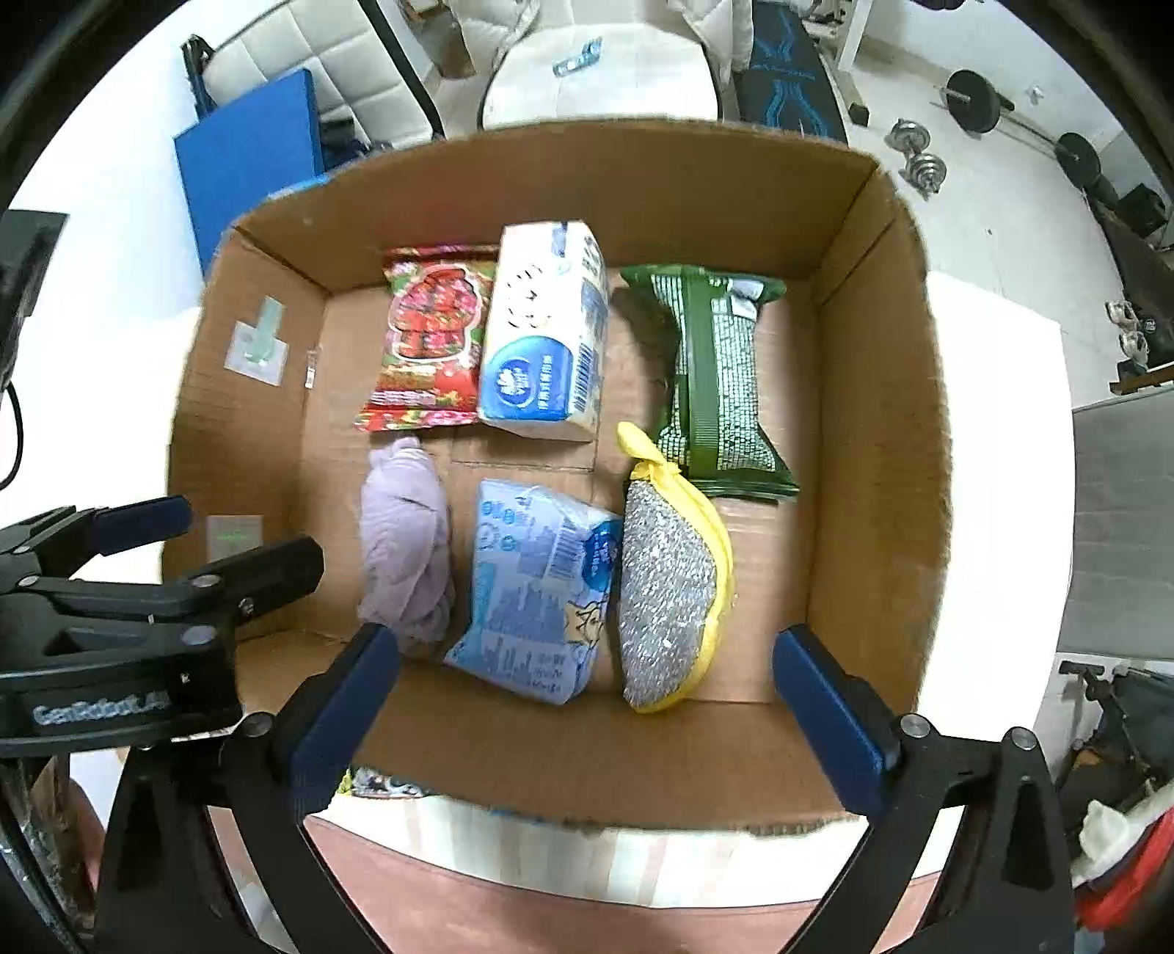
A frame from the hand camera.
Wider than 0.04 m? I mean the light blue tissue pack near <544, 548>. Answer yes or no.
Yes.
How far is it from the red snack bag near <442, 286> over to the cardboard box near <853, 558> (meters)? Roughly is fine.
0.24 m.
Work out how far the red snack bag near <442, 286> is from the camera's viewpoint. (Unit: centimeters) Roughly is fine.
21 cm.
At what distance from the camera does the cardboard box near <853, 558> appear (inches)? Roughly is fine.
7 in.
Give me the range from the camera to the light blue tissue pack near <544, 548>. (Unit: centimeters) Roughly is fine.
20 cm.
